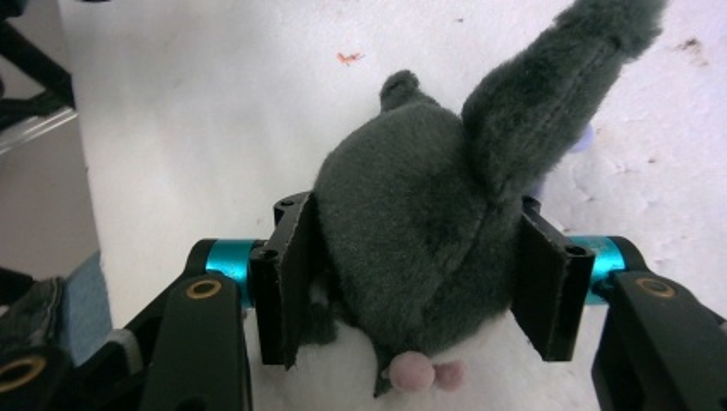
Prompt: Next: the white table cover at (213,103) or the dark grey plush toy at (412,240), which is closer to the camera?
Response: the dark grey plush toy

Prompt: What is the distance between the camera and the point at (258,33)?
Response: 7.8 in

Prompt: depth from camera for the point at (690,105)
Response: 5.2 in

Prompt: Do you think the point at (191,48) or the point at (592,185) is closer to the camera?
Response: the point at (592,185)

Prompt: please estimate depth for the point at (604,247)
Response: 3.1 in

